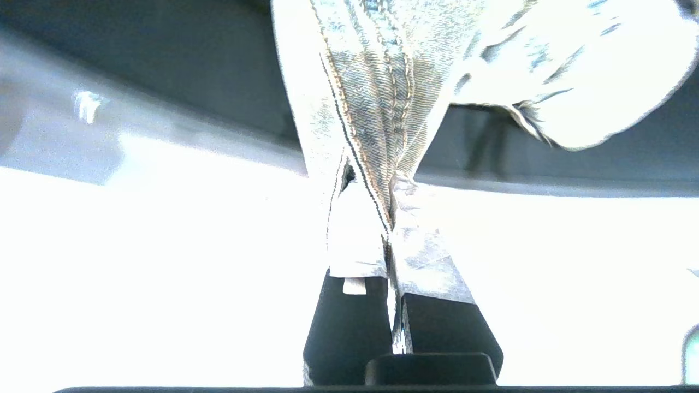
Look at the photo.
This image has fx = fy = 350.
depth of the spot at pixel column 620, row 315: 55cm
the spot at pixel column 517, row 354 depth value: 55cm
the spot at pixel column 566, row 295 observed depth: 56cm
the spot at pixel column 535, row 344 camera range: 55cm
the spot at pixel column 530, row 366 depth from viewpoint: 55cm
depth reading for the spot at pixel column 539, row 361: 55cm
